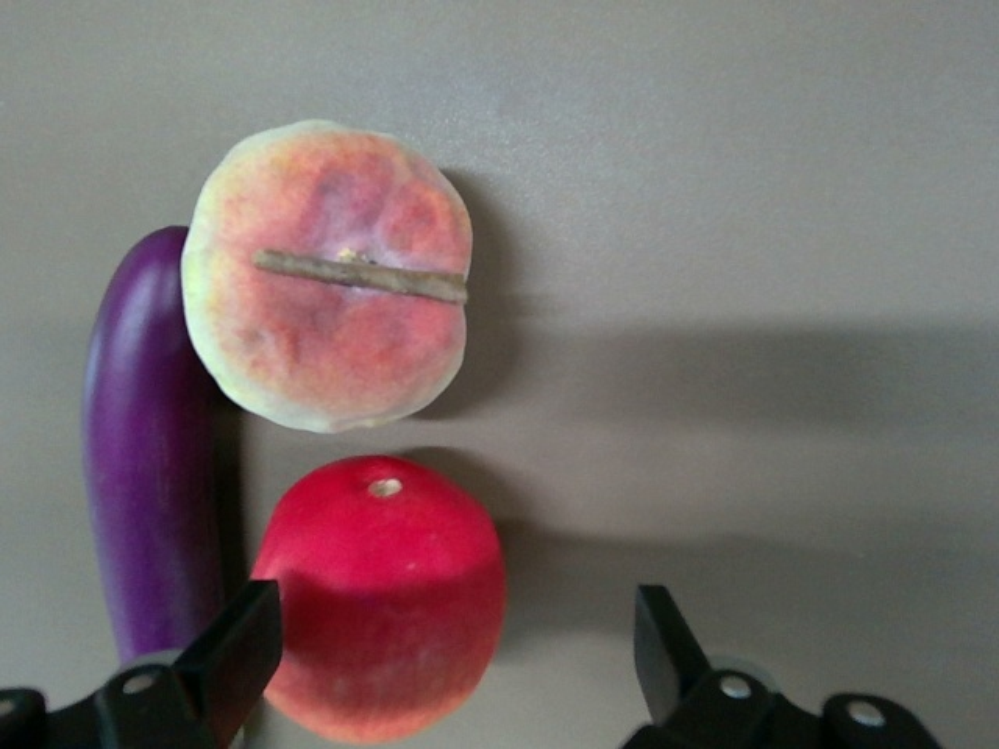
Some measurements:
**Question:** How far into the scene is the red fruit at (x=383, y=557), counting from the camera (inches)? Format: JSON
**Answer:** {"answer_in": 5.9}

**Question:** How far should the jaws open to grab the peach at (x=314, y=202) (inches)? Format: JSON
**Answer:** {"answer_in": 2.6}

**Question:** Tell me the distance from the camera to the peach at (x=314, y=202). (Unit: inches) Format: JSON
**Answer:** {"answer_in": 5.3}

